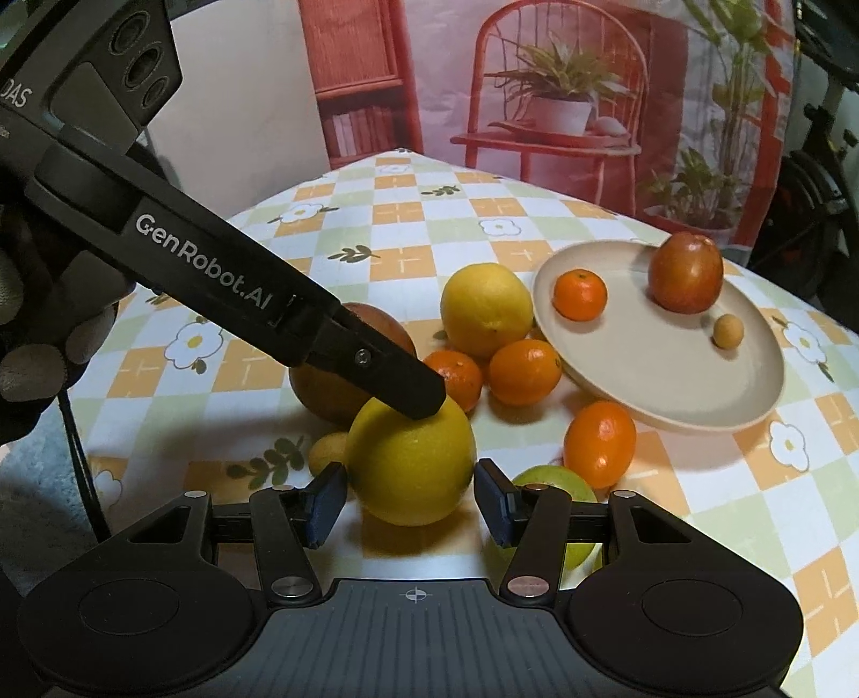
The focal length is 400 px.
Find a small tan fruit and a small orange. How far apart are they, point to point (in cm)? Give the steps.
Small tan fruit: at (729, 331), depth ≈ 21.8 cm
Small orange: at (523, 369), depth ≈ 20.4 cm
Gap across the image ≈ 16.9 cm
Depth gap = 21.8 - 20.4 = 1.4 cm
Distance = √(gap across the image² + depth gap²) = √(16.9² + 1.4²) = 17.0 cm
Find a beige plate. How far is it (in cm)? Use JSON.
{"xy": [645, 357], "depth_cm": 23.5}
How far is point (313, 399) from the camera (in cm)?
19.6
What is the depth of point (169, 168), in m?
1.006
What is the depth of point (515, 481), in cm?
14.3
